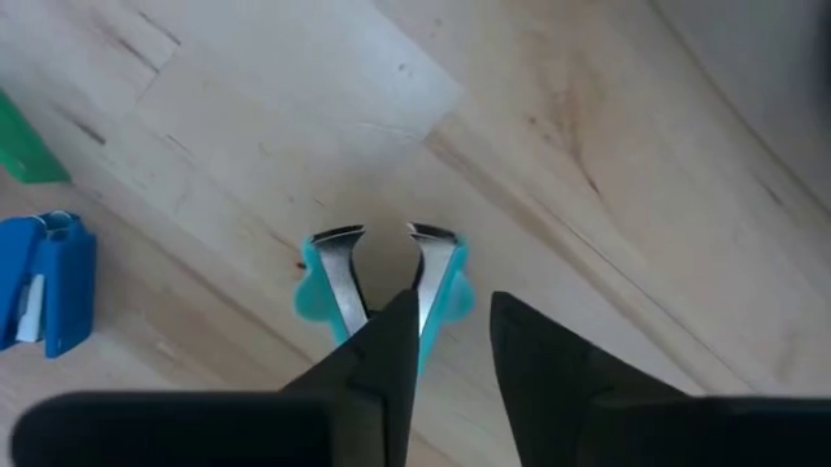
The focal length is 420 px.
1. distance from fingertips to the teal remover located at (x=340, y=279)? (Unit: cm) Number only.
3.3
